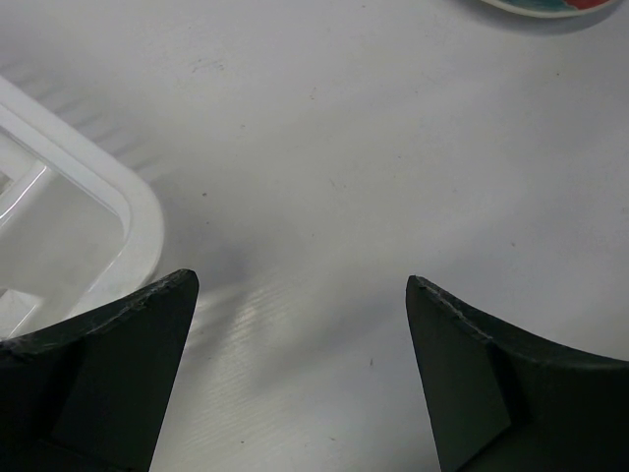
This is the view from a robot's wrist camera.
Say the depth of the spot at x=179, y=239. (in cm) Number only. 29.1
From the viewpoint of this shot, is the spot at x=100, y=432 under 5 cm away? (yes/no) no
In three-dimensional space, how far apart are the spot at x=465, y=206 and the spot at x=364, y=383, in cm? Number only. 15.7
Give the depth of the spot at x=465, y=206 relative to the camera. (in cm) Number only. 30.6
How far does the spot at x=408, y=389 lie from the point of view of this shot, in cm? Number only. 27.7
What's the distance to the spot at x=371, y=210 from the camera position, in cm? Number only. 30.2
